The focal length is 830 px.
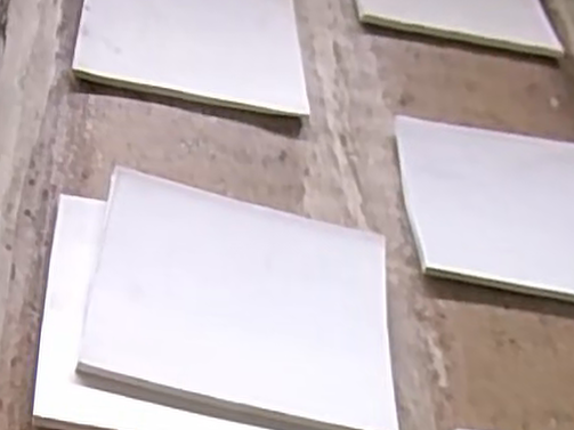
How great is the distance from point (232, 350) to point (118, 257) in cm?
13.0

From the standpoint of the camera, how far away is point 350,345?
764mm

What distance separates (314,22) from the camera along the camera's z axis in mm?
1021

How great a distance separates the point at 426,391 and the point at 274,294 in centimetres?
15.8

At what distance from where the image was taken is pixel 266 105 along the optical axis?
91.5 centimetres

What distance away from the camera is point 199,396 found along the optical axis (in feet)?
2.30

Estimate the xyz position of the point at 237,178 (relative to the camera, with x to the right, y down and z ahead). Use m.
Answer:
(-0.055, -0.038, 0.864)

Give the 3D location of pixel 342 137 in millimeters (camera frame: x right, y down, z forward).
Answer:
(54, -87, 944)

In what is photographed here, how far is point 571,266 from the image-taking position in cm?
91.5

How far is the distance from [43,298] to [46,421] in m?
0.12

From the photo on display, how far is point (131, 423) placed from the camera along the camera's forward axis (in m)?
0.67

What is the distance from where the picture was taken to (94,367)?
2.245 ft

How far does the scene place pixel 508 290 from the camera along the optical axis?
89.2 cm

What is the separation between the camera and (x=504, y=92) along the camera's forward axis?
1076 mm

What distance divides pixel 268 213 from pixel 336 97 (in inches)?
8.45

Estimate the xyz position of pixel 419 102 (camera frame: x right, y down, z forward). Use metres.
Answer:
(0.145, -0.135, 1.018)
